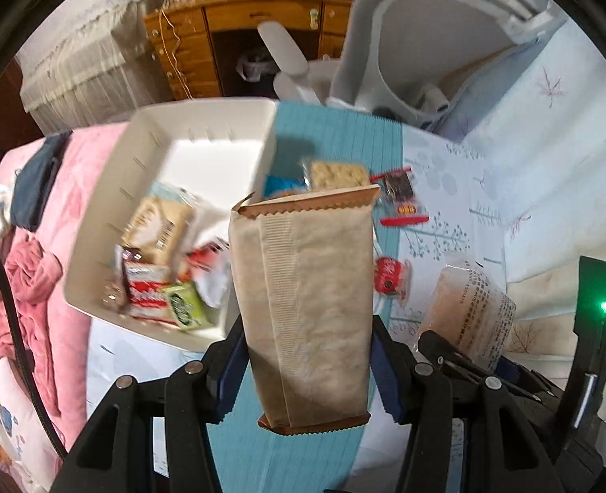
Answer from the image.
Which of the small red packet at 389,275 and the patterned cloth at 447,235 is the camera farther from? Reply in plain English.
Measured from the camera, the farther of the small red packet at 389,275 and the patterned cloth at 447,235 is the patterned cloth.
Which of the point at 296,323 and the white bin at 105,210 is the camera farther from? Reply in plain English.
Measured from the camera, the farther of the point at 296,323 and the white bin at 105,210 is the white bin at 105,210.
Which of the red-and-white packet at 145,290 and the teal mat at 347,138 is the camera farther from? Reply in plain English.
Measured from the camera, the farther of the red-and-white packet at 145,290 and the teal mat at 347,138 is the teal mat.
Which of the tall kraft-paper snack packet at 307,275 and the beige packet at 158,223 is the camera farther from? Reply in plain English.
Measured from the camera, the farther of the tall kraft-paper snack packet at 307,275 and the beige packet at 158,223 is the beige packet.
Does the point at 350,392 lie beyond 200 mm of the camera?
No.
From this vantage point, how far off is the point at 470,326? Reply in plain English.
From where the picture was taken, the point at 470,326 is about 5.9 in away.
